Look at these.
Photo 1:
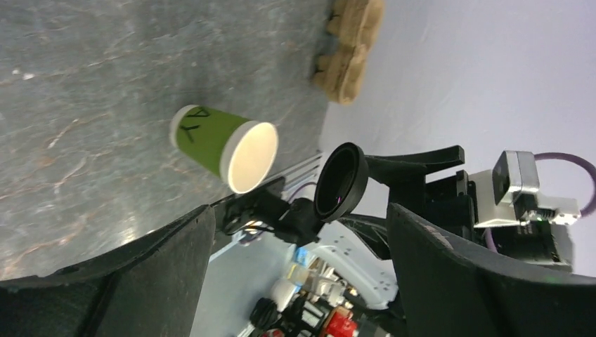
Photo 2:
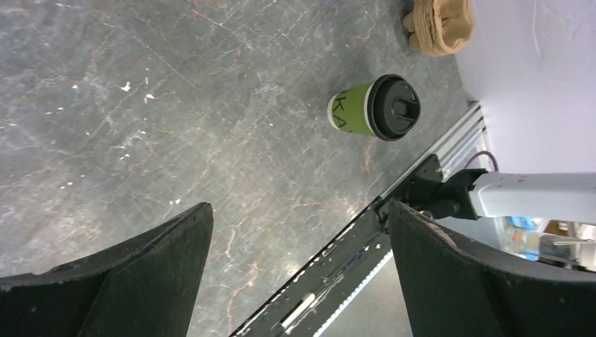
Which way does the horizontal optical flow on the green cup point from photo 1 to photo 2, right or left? right
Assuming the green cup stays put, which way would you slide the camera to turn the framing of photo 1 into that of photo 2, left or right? left
